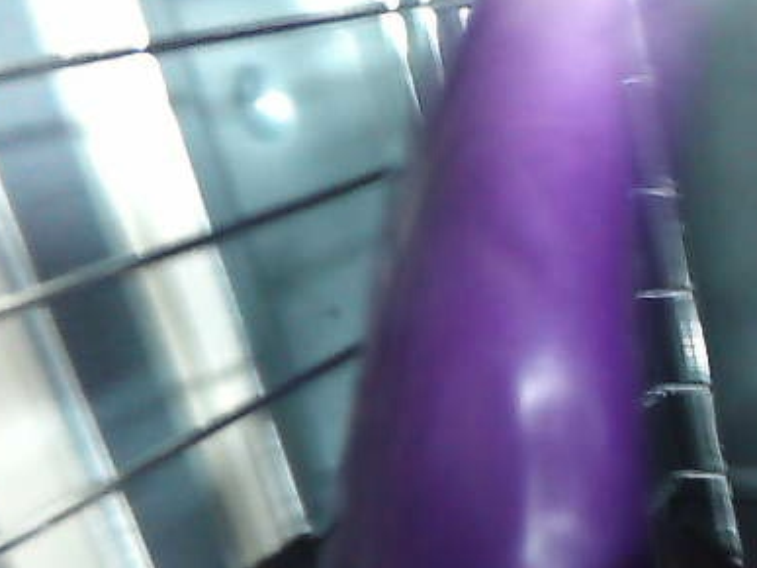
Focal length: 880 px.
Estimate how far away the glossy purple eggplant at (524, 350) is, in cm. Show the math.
Actual size ≈ 3.1 cm
Edge pixels: (370, 352), (638, 350)
Apparent size = √((638 − 370)² + (352 − 350)²) = 268 px
Distance from the camera = focal length × actual size / apparent size = 880 × 3.1 / 268 = 10.2 cm
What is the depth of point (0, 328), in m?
0.165
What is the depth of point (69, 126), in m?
0.174
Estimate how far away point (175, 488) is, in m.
0.193
